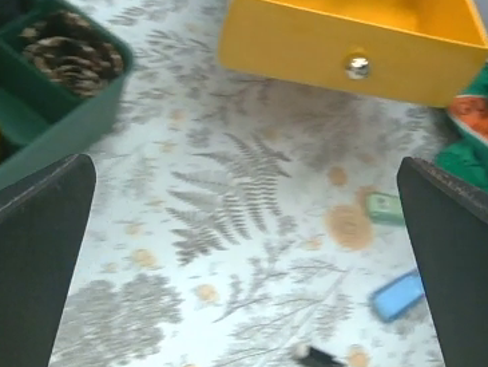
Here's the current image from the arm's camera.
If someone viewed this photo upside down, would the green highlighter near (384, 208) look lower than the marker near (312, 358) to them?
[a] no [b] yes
b
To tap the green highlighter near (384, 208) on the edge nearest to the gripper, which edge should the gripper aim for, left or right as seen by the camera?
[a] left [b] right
a
